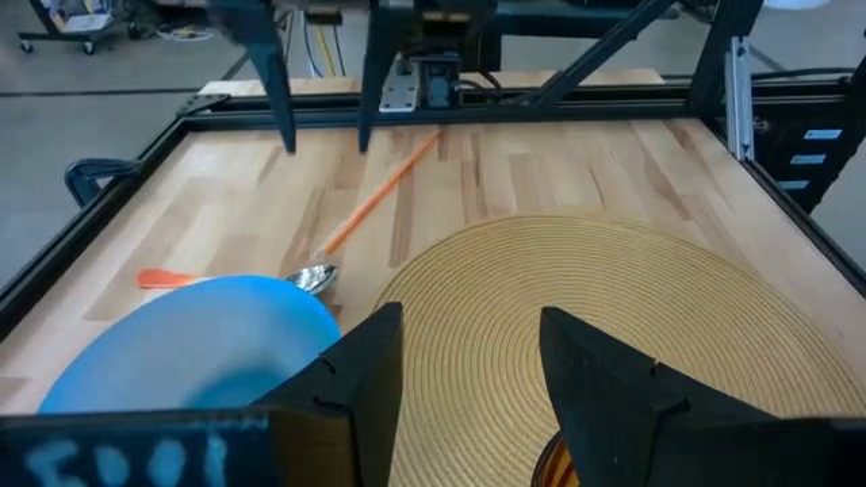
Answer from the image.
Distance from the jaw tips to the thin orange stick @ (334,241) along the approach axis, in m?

0.317 m

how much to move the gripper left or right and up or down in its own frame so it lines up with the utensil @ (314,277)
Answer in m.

0.116 m to the left; 0.097 m down

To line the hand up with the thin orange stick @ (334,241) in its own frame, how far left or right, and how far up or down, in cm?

11.3 cm to the left; 8.9 cm down

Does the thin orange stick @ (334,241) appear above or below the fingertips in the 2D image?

Above

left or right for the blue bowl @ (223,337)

Left

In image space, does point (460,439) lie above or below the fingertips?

Below

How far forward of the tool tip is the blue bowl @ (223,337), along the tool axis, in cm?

19.0 cm

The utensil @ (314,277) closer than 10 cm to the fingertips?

No

